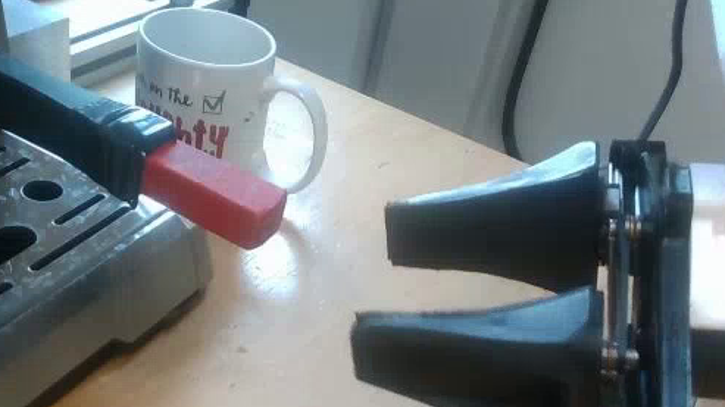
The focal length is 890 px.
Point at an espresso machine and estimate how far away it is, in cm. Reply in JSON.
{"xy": [19, 246], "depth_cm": 41.7}
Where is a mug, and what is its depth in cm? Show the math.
Position in the image: (209, 84)
Edges: (138, 41), (327, 135)
Size in the image = sqrt((327 - 138)**2 + (135 - 41)**2) = 211 px
Real size ~ 12.1 cm
Depth = focal length * real size / size in the image = 890 * 12.1 / 211 = 51.0 cm
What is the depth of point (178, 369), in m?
0.441
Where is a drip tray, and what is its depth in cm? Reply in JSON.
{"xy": [0, 268], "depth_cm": 39.0}
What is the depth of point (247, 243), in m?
0.295
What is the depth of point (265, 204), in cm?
29.3
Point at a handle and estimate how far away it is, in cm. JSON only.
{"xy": [274, 84], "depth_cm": 52.6}
